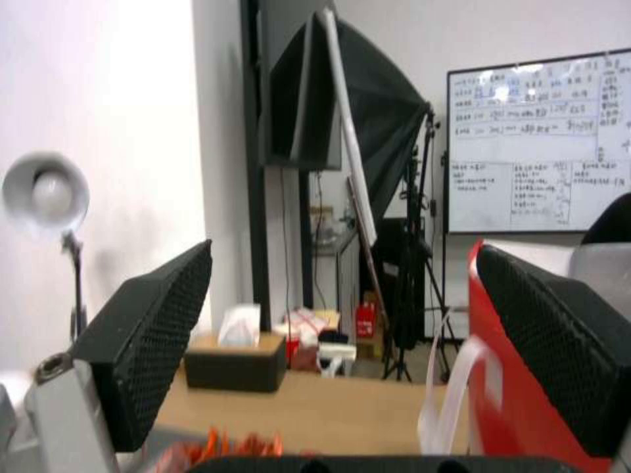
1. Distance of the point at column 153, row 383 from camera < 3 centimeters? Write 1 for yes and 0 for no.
0
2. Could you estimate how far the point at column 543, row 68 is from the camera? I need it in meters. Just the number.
2.221
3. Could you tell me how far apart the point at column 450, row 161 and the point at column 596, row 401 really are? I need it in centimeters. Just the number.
254.8
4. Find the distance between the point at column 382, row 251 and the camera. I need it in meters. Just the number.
2.702
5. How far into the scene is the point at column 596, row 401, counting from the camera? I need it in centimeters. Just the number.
7.2
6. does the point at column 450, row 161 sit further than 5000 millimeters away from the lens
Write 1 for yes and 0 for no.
0
